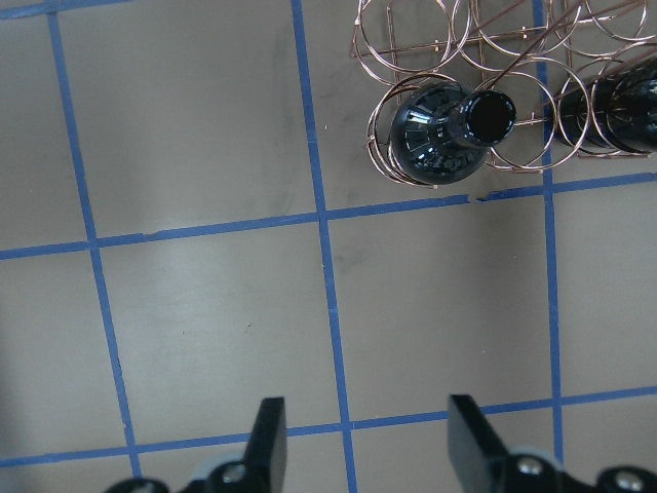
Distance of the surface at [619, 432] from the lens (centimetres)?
approximately 53.7 cm
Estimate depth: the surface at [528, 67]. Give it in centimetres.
approximately 47.5 cm
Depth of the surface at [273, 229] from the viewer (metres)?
approximately 0.501 m
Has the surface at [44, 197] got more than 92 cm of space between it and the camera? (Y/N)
N
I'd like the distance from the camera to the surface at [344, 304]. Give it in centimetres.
approximately 51.3 cm
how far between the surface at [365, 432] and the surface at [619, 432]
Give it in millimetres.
approximately 289 mm
